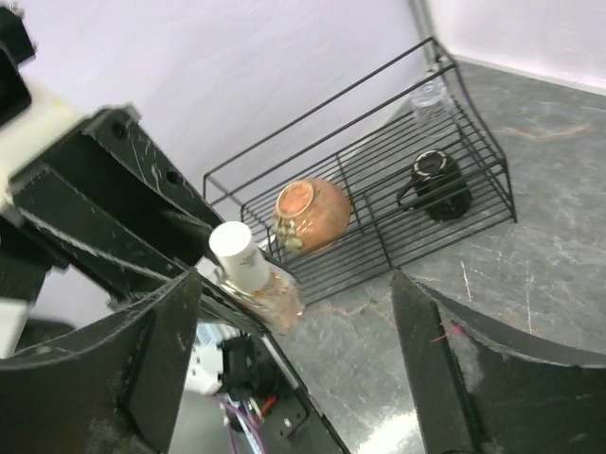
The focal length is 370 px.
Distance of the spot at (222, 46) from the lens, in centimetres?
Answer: 64.3 cm
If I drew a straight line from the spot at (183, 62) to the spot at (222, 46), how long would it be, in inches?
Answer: 3.0 in
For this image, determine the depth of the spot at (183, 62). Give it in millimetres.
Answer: 622 mm
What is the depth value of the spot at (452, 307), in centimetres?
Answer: 10.2 cm
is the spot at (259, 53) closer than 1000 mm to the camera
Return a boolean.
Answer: True
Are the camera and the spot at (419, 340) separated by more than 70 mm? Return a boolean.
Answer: True
